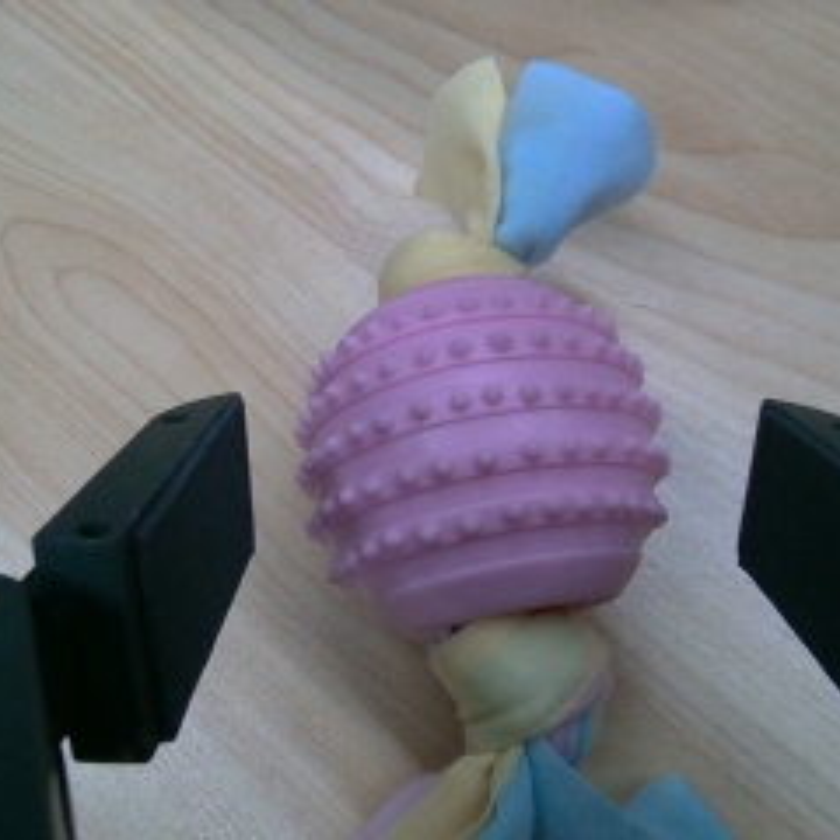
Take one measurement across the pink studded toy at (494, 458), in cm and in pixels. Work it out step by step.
Real span ≈ 4.2 cm
Opposite edges: (302, 478), (657, 442)
Apparent span = √((657 - 302)² + (478 - 442)²) = 357 px
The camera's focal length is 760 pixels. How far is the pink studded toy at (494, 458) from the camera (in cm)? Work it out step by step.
Distance = focal length × real span / apparent span = 760 × 4.2 / 357 = 8.9 cm
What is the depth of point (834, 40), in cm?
19.0
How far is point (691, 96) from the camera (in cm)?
18.5
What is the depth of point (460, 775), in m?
0.106
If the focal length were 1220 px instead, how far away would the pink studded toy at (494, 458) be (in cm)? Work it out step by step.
Distance = focal length × real span / apparent span = 1220 × 4.2 / 357 = 14.4 cm
